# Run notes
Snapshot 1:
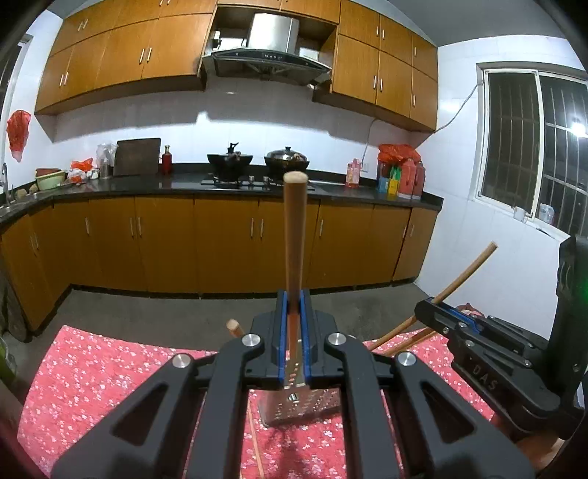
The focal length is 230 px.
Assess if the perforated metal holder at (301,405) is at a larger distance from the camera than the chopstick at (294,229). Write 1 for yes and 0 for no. 1
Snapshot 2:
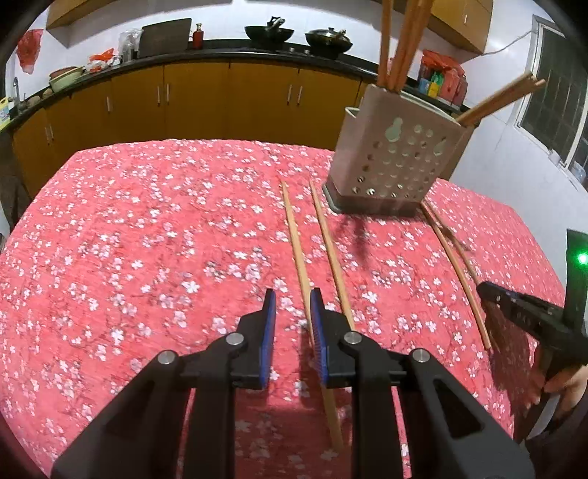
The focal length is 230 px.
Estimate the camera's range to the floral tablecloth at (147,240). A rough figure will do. roughly 0.2 m
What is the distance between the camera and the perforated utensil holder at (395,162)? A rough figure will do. roughly 0.2 m
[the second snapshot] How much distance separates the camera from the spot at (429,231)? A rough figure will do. roughly 0.3 m
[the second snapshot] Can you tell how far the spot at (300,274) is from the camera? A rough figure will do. roughly 0.2 m
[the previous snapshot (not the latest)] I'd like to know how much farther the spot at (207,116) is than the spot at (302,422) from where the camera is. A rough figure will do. roughly 1.2 m
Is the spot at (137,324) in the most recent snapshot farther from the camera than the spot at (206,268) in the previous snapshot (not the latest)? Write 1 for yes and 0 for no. 0
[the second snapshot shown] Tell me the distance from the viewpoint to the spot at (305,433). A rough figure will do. roughly 0.1 m
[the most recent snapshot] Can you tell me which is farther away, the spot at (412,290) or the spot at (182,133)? the spot at (182,133)
